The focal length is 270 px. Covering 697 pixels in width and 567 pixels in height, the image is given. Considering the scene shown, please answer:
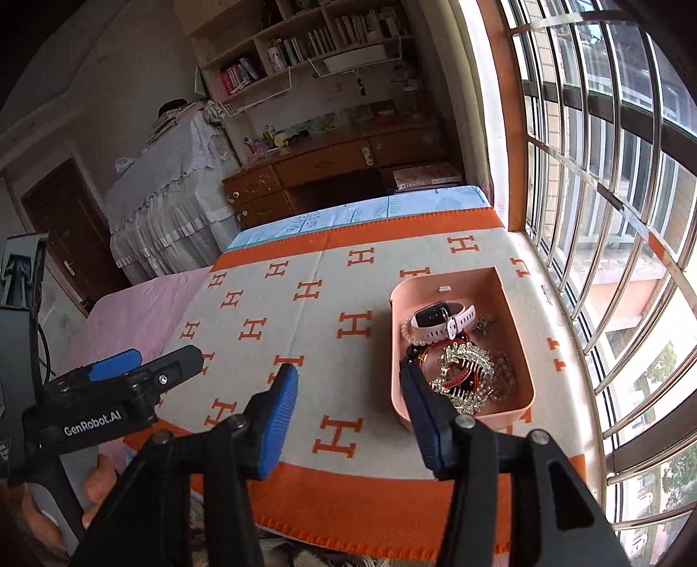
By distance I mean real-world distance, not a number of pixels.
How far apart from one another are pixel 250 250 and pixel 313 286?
0.897 ft

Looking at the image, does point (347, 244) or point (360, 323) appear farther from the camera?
point (347, 244)

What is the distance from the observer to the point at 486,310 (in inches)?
11.90

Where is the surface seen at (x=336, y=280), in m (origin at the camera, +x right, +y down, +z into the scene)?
(-0.021, -0.033, 0.433)

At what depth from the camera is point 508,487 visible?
162mm

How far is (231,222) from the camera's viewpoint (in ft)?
4.860

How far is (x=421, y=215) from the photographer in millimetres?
500

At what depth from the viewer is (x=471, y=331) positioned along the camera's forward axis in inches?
11.41

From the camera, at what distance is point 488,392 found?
0.224 m

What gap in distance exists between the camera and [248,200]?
134.8 cm

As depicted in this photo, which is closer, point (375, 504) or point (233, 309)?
point (375, 504)

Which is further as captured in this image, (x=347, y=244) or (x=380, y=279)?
(x=347, y=244)

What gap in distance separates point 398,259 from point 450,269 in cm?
8.8

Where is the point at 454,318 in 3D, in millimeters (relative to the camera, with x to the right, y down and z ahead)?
(107, 19, 258)

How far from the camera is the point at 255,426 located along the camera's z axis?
0.242 ft

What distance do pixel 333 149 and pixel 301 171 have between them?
20.0cm

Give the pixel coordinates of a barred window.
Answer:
(610, 196)

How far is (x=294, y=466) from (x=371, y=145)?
1200 mm

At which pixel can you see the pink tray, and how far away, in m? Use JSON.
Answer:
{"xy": [514, 332], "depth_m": 0.228}

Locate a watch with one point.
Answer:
(440, 316)
